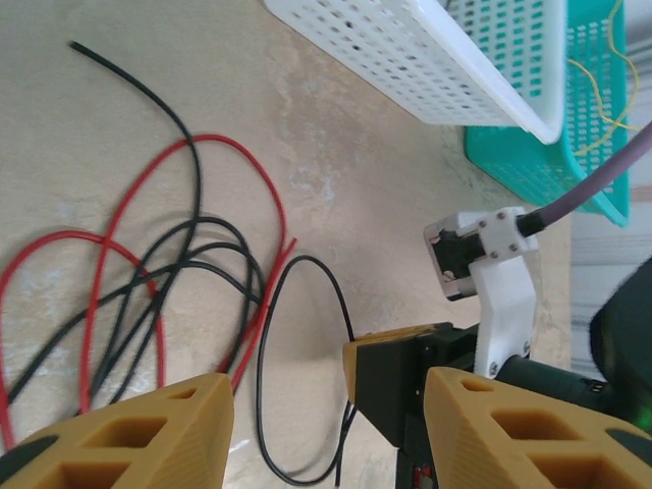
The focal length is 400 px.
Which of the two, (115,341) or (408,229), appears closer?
(115,341)

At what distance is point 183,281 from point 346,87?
189 millimetres

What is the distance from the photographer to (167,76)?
20.2 cm

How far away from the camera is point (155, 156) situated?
196 millimetres

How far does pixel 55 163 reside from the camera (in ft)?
0.55

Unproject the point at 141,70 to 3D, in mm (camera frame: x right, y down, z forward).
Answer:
(-89, -84, 193)

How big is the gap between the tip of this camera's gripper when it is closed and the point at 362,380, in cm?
14.0

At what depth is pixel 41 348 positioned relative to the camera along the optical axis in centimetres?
16.0

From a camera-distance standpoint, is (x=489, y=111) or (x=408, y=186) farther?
(x=408, y=186)

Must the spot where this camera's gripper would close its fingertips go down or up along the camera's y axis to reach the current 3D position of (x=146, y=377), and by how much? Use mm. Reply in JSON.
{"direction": "down", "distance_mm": 30}

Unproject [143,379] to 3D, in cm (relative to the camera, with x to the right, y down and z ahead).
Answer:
(-8.5, 6.5, 18.6)

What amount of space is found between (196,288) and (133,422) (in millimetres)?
139

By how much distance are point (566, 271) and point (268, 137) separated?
0.60 meters

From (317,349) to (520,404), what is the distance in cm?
20.0

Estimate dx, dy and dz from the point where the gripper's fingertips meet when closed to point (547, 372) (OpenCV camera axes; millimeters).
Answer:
(92, 19, 68)

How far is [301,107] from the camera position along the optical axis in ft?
0.87

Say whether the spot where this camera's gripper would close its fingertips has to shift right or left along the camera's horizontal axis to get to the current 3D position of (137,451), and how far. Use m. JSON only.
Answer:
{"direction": "left", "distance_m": 0.029}

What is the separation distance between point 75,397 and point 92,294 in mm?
44

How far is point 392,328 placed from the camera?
1.049ft

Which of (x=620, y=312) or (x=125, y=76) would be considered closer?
(x=620, y=312)

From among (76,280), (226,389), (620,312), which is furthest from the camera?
(76,280)

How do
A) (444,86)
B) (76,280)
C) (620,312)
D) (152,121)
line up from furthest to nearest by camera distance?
(444,86) > (152,121) > (76,280) > (620,312)

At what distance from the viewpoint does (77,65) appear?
0.572ft

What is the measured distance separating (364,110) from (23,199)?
0.23 metres

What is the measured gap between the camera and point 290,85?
0.849ft

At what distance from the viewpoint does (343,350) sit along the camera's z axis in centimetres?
24.5

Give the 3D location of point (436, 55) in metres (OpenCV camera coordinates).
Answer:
(0.067, -0.109, 0.231)
